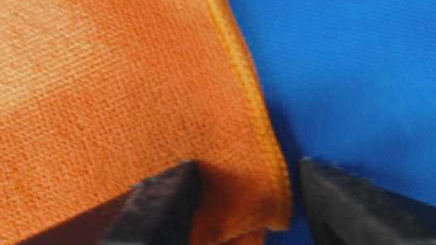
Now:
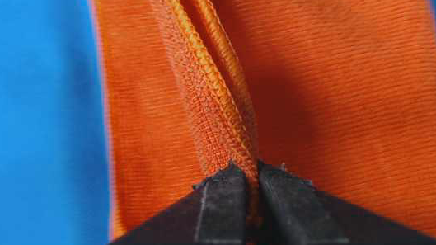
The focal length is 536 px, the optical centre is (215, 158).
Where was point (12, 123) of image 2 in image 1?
out of view
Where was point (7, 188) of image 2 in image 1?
out of view
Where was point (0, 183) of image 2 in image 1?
out of view
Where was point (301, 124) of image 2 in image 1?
out of view
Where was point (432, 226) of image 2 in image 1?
out of view
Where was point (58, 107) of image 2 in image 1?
out of view
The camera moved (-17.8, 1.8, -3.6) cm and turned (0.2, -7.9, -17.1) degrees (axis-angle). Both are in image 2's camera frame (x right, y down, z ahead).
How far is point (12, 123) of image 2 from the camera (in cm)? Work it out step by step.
In image 1: out of view, so can't triangulate
Estimated depth ≈ 24.6 cm
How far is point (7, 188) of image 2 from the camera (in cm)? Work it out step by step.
In image 1: out of view, so can't triangulate
Estimated depth ≈ 24.2 cm
